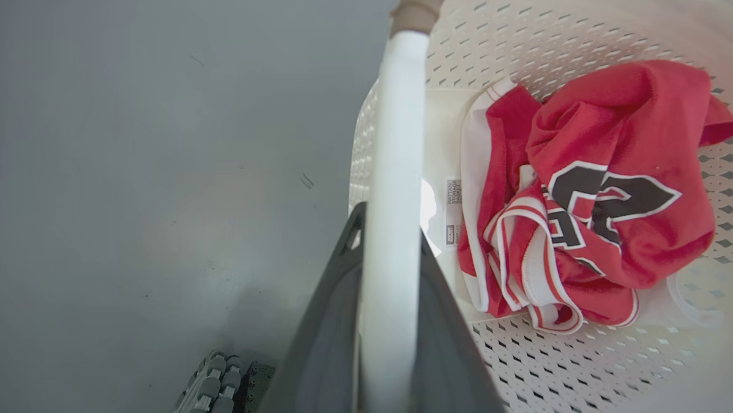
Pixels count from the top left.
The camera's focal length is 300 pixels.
[INFO] the spot at [363, 86] camera depth: 22 cm
[INFO] the spot at [533, 173] z-depth: 17 cm
[INFO] range to the spot at [481, 110]: 20 cm
[INFO] camera-to-spot at [256, 36] distance: 21 cm
[INFO] straight-line distance the spot at [256, 36] to the spot at [481, 110]: 16 cm
[INFO] camera range to the spot at [69, 120]: 20 cm
